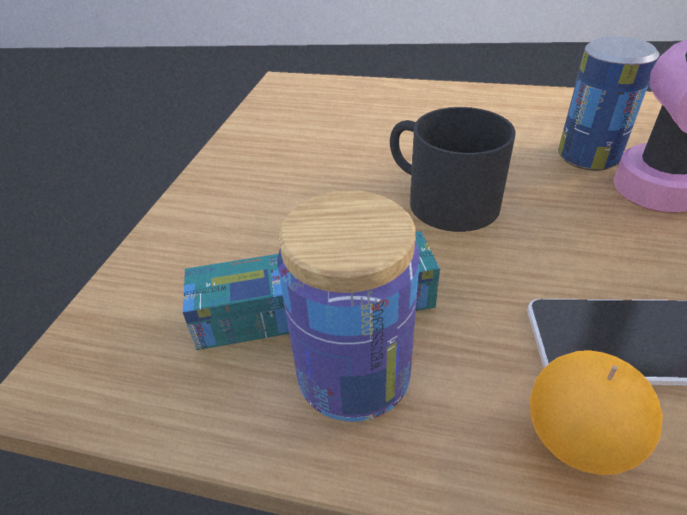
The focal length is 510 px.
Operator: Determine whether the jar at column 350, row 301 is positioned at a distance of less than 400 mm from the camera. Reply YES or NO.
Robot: YES
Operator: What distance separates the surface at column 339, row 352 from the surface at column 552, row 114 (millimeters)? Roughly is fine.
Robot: 514 mm
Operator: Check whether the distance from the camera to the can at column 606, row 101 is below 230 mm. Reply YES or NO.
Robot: NO
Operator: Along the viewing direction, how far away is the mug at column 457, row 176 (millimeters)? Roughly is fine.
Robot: 447 mm
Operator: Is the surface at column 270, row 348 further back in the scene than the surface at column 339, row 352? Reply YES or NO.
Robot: YES
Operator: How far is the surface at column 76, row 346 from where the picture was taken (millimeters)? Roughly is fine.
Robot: 401 mm
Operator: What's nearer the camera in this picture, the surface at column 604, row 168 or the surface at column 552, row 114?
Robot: The surface at column 604, row 168
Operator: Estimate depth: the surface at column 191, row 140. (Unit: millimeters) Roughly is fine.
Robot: 2502 mm
